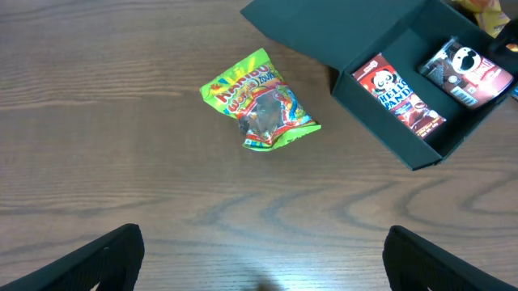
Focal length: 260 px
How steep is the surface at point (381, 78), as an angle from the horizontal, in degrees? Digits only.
5
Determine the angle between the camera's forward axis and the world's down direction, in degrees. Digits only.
14
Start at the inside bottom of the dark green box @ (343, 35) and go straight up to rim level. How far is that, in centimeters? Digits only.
8
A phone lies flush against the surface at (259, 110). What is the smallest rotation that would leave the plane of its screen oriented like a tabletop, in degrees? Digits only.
11
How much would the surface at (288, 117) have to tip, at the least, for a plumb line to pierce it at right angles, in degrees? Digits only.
28
